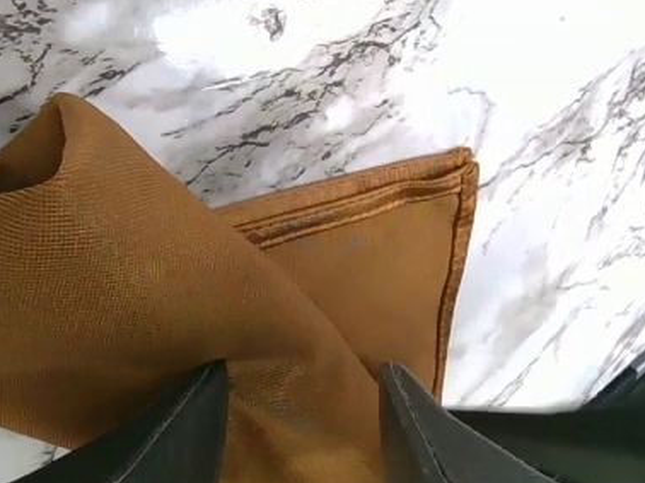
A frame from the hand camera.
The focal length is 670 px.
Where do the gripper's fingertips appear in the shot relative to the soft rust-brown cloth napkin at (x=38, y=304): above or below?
below

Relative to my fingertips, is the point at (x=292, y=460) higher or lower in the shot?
lower

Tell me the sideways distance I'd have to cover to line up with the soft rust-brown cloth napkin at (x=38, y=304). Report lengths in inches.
1.7 to the left

